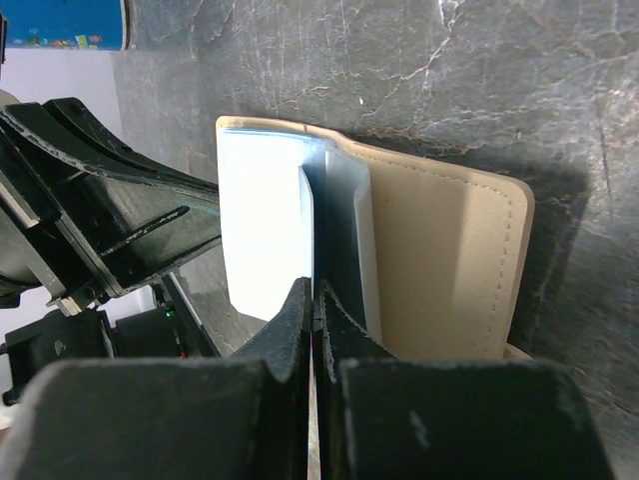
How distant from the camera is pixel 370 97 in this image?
12.6cm

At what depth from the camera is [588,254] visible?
0.083 meters

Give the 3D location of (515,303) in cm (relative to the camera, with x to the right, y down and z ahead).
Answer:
(5.1, 1.6, 9.9)

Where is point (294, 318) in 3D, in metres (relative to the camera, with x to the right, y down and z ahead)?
(-0.006, 0.020, 0.104)

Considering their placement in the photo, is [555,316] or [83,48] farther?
[83,48]

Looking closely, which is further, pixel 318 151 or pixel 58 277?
pixel 58 277

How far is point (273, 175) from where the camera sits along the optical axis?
17.3 centimetres

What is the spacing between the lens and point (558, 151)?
83 mm

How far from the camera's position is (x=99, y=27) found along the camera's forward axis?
0.352 metres

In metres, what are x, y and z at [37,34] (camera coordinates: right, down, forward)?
(-0.239, -0.176, 0.331)

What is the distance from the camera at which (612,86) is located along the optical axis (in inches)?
2.88

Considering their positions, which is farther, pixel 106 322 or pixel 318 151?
pixel 106 322

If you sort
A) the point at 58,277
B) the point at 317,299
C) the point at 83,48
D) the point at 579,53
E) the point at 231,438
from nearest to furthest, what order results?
the point at 231,438
the point at 579,53
the point at 317,299
the point at 58,277
the point at 83,48

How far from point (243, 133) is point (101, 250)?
9.0 cm

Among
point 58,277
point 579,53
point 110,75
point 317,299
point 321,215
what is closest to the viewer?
point 579,53

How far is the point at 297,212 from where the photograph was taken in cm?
16.9

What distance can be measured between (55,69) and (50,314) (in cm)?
32.3

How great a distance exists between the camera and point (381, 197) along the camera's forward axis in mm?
133

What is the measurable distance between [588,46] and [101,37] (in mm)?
410

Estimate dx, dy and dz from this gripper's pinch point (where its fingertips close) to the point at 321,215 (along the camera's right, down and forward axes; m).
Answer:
(0.004, -0.028, 0.006)

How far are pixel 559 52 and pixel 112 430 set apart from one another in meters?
0.098

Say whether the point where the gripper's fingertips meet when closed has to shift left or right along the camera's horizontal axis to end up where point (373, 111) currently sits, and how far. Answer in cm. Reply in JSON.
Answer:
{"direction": "right", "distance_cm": 2.0}

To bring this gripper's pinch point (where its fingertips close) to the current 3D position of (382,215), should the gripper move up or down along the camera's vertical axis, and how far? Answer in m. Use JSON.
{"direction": "up", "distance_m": 0.026}

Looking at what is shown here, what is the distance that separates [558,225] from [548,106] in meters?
0.026

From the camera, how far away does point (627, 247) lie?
7.7 cm

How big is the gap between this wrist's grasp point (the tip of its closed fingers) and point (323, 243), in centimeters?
1.8

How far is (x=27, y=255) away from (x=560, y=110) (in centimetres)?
21.6
